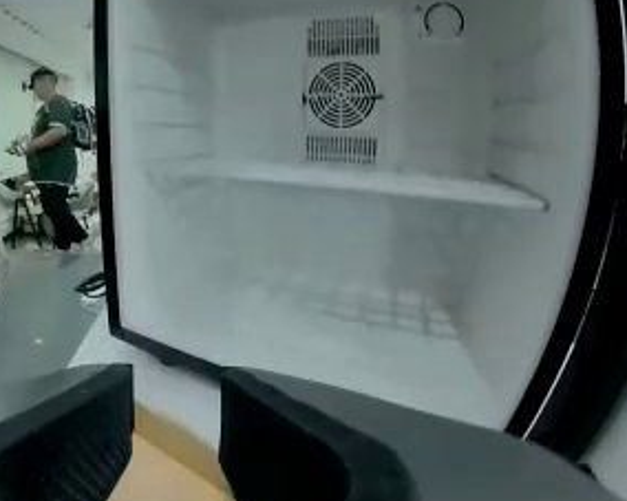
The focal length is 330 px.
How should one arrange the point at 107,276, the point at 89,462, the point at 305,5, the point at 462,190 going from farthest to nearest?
the point at 305,5
the point at 107,276
the point at 462,190
the point at 89,462

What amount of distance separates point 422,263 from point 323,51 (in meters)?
0.294

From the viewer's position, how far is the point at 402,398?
304 millimetres

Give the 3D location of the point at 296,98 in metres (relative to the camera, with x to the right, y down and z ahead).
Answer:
(-0.012, -0.196, 0.421)

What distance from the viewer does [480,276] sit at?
1.265ft

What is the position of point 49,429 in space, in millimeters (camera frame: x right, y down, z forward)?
(-54, 44, 55)

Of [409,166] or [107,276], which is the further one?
[409,166]

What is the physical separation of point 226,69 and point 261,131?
0.339ft

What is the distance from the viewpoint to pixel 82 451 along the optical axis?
0.226ft

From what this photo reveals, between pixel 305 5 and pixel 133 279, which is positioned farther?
pixel 305 5

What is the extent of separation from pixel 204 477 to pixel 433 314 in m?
0.317

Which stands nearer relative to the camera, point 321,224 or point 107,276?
point 107,276

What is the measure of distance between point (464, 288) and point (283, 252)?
23.5 centimetres

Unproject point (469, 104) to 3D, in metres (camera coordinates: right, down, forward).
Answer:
(0.191, -0.160, 0.388)

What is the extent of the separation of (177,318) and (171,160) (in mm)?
188

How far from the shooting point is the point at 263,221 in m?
0.478

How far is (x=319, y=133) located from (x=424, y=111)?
5.17 inches

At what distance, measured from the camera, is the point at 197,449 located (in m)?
0.232

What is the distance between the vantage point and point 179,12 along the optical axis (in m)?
0.312

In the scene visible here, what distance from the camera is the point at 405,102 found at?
1.316 feet

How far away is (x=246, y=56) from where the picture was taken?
16.14 inches

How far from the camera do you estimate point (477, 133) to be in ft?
1.295

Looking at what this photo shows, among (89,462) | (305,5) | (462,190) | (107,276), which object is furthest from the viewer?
(305,5)
